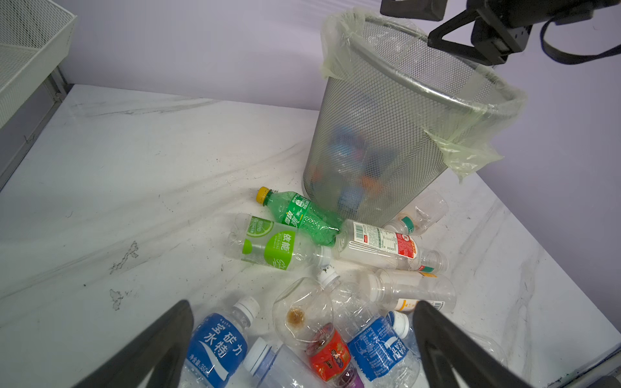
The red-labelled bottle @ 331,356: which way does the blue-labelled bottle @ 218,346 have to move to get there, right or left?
Right
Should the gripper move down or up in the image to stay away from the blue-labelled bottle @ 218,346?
Up
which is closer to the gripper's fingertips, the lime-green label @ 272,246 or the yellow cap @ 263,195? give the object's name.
The lime-green label
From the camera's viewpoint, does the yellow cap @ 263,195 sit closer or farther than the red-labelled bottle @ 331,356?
Farther
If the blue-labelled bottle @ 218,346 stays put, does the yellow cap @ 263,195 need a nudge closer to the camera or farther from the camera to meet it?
Closer
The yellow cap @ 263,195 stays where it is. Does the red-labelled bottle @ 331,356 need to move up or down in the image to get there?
Up
